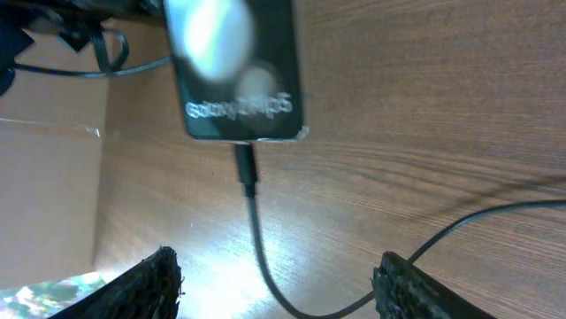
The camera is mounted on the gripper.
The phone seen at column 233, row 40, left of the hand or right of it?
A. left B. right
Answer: A.
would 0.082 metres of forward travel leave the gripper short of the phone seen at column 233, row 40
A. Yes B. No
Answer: B.
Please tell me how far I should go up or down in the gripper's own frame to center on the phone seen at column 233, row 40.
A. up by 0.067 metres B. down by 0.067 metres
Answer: A.
